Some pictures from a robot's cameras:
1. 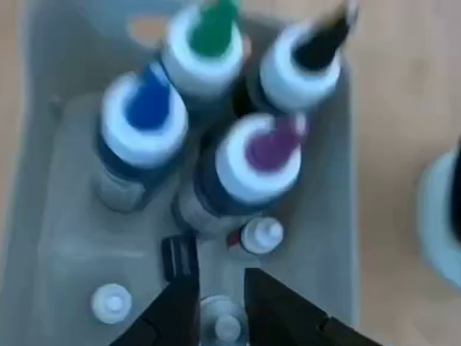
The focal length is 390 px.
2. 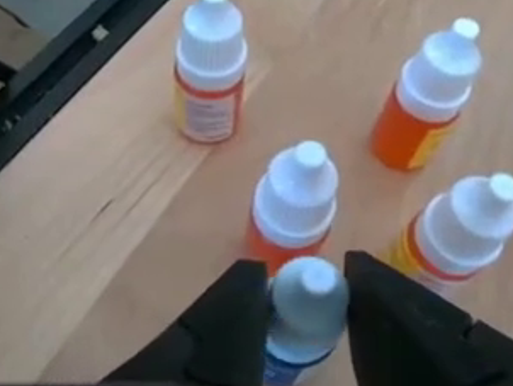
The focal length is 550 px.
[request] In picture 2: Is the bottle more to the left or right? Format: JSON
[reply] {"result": "right"}
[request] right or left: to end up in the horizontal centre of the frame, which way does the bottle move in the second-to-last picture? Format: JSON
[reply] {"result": "right"}
